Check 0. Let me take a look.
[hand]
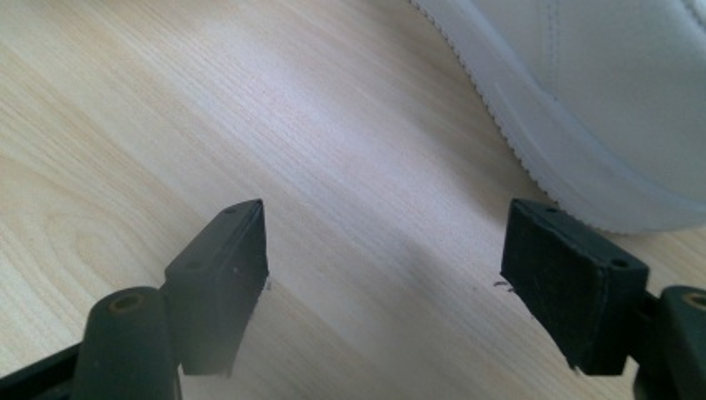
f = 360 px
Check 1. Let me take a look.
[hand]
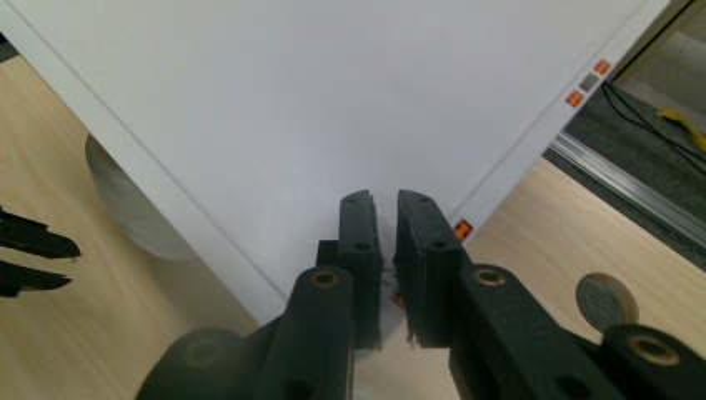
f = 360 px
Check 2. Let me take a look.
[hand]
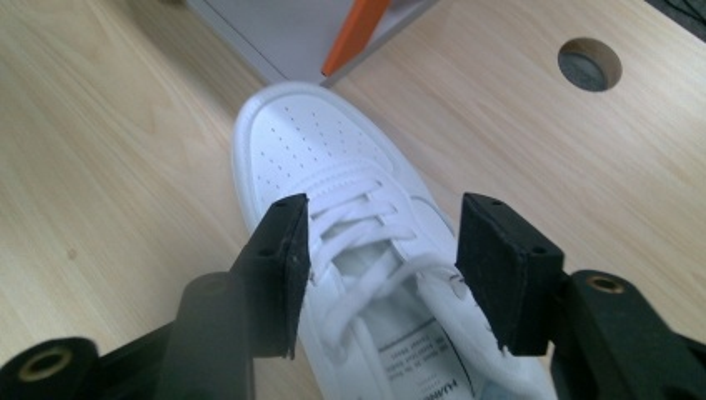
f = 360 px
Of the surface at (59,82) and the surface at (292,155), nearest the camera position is the surface at (292,155).
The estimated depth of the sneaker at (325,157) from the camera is 18.1 centimetres.
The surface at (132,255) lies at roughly 22.9 centimetres from the camera.
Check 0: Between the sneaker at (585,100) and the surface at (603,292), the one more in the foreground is the surface at (603,292).
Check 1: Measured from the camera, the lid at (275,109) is 12.7 centimetres away.
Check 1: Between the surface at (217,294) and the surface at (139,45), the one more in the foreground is the surface at (139,45).
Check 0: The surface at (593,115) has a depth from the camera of 10.8 centimetres.
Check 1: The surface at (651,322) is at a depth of 28.7 centimetres.
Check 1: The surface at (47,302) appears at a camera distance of 25.9 centimetres.
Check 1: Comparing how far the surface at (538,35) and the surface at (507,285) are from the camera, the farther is the surface at (538,35).
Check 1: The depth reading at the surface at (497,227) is 31.4 centimetres.
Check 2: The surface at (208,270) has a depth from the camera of 22.9 centimetres.
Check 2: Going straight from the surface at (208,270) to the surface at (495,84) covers 24.4 centimetres.
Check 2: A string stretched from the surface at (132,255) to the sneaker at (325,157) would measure 14.7 centimetres.
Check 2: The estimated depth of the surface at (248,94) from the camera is 26.4 centimetres.
